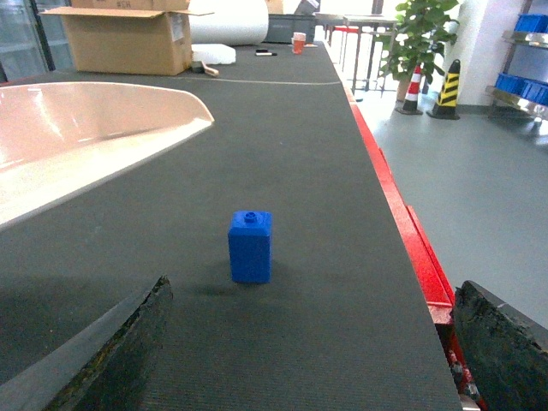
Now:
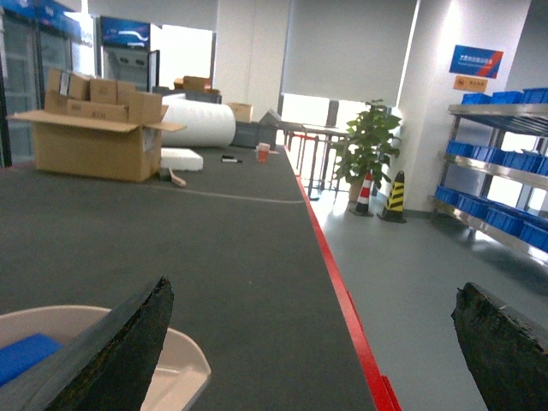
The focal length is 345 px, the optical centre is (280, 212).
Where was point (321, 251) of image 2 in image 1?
[355, 120]
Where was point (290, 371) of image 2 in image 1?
[316, 202]
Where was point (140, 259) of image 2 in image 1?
hidden
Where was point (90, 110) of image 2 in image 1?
[114, 0]
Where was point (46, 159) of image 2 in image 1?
[83, 59]
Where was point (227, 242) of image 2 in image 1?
[259, 116]
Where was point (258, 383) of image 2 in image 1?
[285, 209]
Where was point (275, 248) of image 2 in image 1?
[307, 119]
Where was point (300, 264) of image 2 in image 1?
[333, 130]
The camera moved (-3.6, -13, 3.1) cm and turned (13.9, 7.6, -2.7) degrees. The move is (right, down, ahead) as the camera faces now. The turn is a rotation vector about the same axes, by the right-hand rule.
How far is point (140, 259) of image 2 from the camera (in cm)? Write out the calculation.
Same point in image 1: hidden, so can't triangulate
Estimated depth ≈ 84.5 cm
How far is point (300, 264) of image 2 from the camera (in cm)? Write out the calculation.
Same point in image 1: (333, 130)
Lens distortion: small
With the camera's turn undone = (333, 130) rotated by (-13.9, -7.6, 2.7) degrees = (288, 217)
Parallax in y = 217 − 264 = -47 px
Pixels from centre = 217 − 212 = 5 px
Depth = (focal length × move down − pixels from centre × move ahead) / parallax = (345 × (-13) − 5 × 3.1) / (-47) = (-4485 − 15.5) / (-47) = -4500.5 / (-47) = 95.8 cm
